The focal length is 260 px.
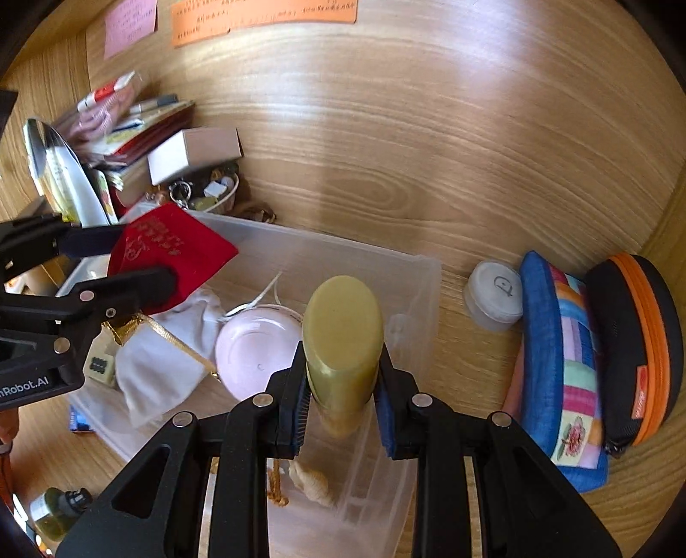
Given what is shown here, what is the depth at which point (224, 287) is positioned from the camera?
221 millimetres

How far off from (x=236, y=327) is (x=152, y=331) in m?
0.061

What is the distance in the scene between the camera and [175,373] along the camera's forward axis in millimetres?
132

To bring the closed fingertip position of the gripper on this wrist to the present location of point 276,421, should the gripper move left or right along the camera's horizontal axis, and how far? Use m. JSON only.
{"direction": "left", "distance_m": 0.019}

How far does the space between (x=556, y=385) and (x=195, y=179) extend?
1.107 feet

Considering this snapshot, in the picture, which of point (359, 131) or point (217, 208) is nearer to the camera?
point (359, 131)

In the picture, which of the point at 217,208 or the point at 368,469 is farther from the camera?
the point at 217,208

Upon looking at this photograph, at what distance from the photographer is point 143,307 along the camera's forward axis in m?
0.102

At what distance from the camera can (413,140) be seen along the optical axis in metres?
0.181

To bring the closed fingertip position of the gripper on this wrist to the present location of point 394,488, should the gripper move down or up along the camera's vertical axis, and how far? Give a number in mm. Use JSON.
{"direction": "down", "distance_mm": 40}

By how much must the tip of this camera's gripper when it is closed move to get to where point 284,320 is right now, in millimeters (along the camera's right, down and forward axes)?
(-29, -19, 3)

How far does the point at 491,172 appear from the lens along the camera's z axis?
17.3 centimetres

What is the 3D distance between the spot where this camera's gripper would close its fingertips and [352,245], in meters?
0.066

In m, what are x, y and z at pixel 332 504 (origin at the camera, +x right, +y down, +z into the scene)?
(-0.004, 0.134, 0.121)

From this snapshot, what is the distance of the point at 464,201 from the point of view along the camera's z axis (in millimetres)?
200

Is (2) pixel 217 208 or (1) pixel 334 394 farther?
(2) pixel 217 208

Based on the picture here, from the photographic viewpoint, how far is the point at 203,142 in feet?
0.619

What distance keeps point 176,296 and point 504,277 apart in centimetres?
25.5

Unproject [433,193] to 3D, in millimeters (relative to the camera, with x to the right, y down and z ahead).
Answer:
(81, -79, 207)

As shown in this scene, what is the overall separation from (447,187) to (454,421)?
19.0cm

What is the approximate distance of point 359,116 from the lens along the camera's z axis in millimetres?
182

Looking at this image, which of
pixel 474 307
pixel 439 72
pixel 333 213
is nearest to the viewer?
pixel 439 72

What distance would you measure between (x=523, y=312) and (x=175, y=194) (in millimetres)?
330

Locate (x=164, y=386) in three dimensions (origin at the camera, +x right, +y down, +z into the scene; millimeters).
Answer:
(-106, 61, 128)

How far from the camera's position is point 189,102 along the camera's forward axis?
7.99 inches

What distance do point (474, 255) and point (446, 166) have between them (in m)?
0.093

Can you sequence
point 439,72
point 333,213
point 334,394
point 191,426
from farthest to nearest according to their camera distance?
point 333,213
point 439,72
point 334,394
point 191,426
